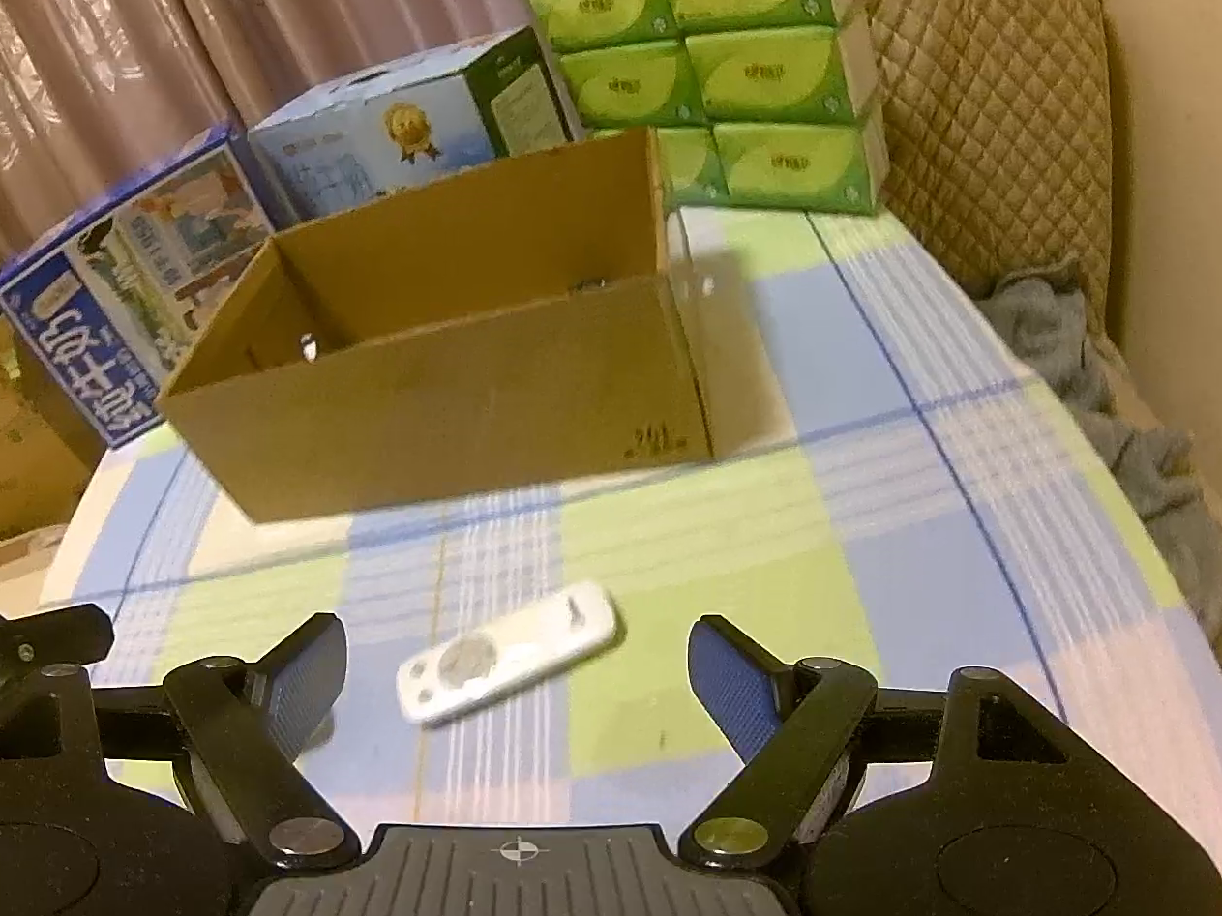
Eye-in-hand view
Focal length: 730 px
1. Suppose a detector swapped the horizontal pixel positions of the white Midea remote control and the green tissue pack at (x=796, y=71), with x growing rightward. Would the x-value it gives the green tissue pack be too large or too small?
too small
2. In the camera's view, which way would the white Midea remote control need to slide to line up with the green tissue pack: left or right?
right
